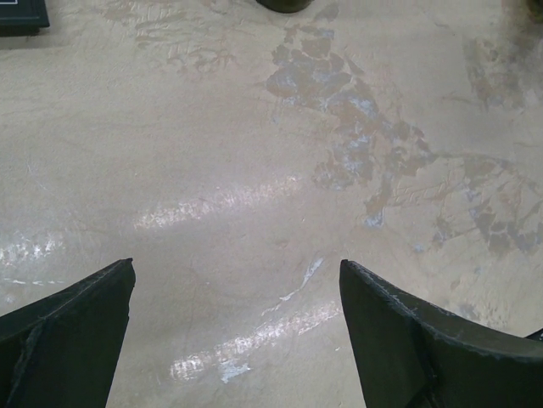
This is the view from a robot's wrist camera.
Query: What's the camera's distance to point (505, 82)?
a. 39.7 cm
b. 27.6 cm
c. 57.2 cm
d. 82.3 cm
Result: a
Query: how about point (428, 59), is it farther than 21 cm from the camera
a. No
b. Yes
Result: b
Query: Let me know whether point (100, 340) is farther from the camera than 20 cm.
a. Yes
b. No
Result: b
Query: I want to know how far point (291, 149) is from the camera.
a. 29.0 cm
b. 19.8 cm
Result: a
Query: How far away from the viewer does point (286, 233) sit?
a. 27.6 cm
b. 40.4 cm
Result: a
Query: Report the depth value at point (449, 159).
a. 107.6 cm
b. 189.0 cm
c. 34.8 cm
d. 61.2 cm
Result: c
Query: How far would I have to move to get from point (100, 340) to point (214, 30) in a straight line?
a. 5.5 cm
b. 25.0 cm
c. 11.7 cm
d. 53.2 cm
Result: b
